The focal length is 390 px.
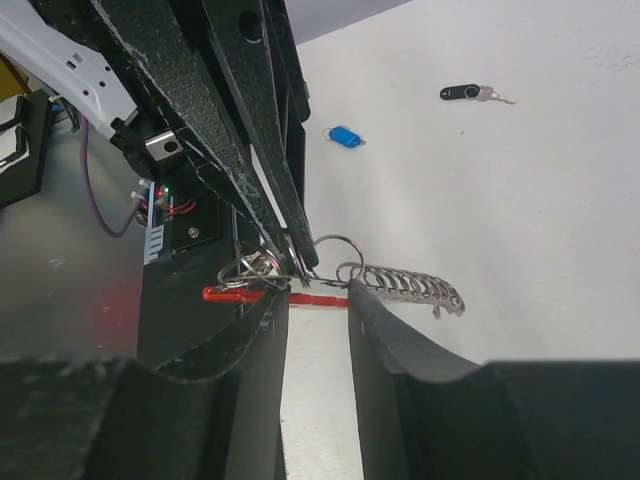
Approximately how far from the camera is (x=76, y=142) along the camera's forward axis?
69.5 centimetres

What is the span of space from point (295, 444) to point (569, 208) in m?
0.35

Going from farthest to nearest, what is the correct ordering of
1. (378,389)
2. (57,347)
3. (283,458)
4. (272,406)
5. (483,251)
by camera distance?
(57,347) → (483,251) → (283,458) → (272,406) → (378,389)

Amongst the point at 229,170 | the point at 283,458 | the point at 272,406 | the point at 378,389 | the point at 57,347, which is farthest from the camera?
the point at 57,347

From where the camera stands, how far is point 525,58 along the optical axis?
0.49 meters

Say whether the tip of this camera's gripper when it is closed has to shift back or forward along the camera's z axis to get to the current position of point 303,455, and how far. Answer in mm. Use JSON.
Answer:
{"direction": "forward", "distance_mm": 204}

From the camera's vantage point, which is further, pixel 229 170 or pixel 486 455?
pixel 229 170

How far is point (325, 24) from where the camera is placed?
697 mm

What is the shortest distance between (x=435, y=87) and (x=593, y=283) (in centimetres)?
30.9

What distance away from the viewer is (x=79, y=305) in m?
0.51

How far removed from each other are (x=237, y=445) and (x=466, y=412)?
0.04m

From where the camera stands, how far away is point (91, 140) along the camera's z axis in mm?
689

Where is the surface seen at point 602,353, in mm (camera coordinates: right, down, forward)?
(236, 91, 324)

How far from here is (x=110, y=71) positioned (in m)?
0.40

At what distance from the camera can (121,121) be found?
0.41 meters

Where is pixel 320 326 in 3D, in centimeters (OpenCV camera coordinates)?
(-0.1, 8.4, 40.6)

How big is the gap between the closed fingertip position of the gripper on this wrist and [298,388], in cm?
26.4

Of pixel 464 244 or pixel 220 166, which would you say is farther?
pixel 464 244

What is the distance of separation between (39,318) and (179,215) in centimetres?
23.5

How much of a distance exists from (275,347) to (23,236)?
69.0 centimetres

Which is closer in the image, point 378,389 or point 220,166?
point 378,389

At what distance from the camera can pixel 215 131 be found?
0.13 meters

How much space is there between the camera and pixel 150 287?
488 millimetres

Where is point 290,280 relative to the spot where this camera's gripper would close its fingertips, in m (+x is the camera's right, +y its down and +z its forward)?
(-0.010, -0.004, 0.001)

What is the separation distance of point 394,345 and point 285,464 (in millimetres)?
327

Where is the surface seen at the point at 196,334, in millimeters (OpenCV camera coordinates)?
(-140, 101, 438)

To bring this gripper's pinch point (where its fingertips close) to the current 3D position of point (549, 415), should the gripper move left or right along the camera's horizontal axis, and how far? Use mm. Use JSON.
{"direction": "right", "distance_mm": 19}
